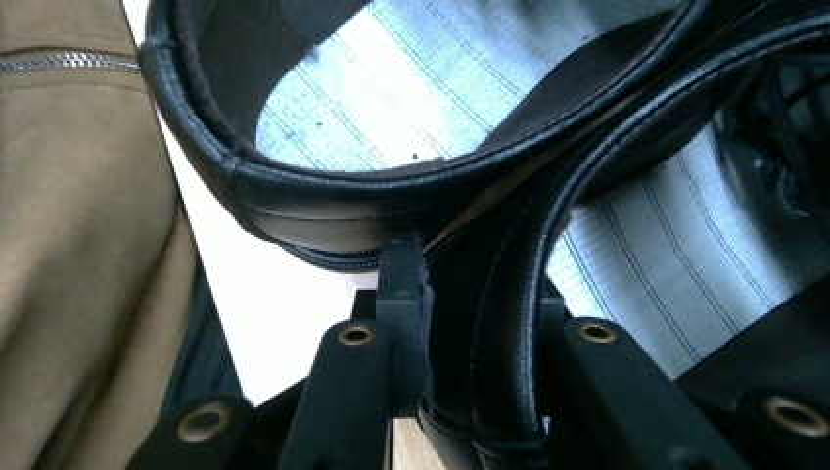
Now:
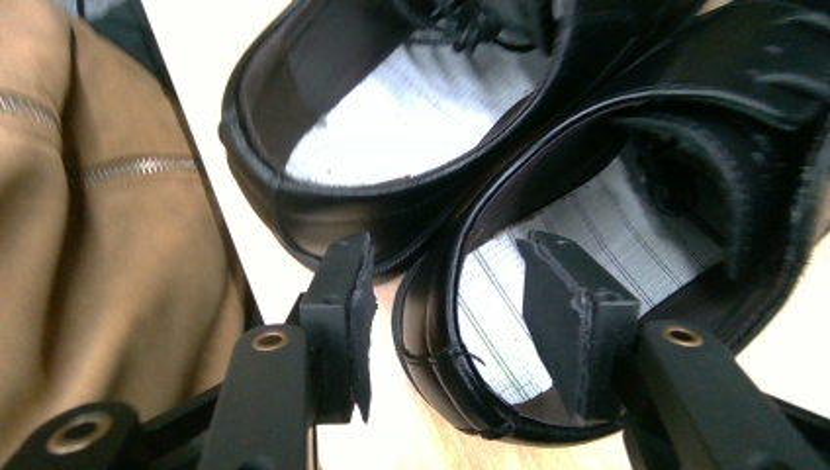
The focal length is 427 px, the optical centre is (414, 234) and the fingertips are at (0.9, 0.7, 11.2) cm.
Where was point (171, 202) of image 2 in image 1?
[102, 113]
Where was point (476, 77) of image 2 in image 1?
[522, 11]
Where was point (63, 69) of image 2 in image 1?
out of view
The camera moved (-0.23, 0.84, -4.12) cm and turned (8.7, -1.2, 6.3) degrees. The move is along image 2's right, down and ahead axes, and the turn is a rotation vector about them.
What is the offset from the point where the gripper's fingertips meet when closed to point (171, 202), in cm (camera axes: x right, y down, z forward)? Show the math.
Match in image 1: (102, 113)
Lens distortion: small
Without the rotation = (102, 113) rotated by (-8.7, 1.2, -6.3) degrees = (115, 214)
Disparity in x = 115 - 171 = -56 px
Pixels from centre = 115 - 414 = -299 px
Depth = (focal length * move right - pixels from centre * move ahead) / disparity = (427 * (-0.23) - (-299) * (-4.12)) / (-56) = (-98.21 - 1231.88) / (-56) = -1330.09 / (-56) = 23.8 cm
Right of the camera: about -13.7 cm
Down from the camera: about -1.8 cm
Offset = (right, down, depth) - fingertips = (-13.7, -1.8, 23.8) - (0.9, 0.7, 11.2) = (-14.6, -2.5, 12.6) cm
Between the fingers? no
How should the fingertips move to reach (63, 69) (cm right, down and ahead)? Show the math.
Match in image 1: out of view, so can't triangulate
Depth: about 20.6 cm
Right of the camera: about -17.1 cm
Down from the camera: about -8.0 cm
Offset = (right, down, depth) - fingertips = (-17.1, -8.0, 20.6) - (0.9, 0.7, 11.2) = (-18.0, -8.7, 9.4) cm
Between the fingers? no
